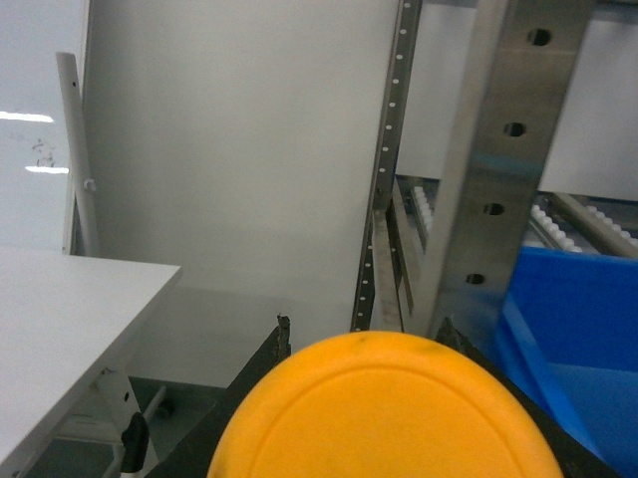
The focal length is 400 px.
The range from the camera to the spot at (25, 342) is 55.9 cm.
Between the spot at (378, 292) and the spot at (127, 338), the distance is 39.7 cm.
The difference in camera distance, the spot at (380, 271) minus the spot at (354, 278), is -41.5 cm.
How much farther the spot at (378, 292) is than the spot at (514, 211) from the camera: 41.1 cm.
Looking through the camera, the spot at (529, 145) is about 23.7 cm away.
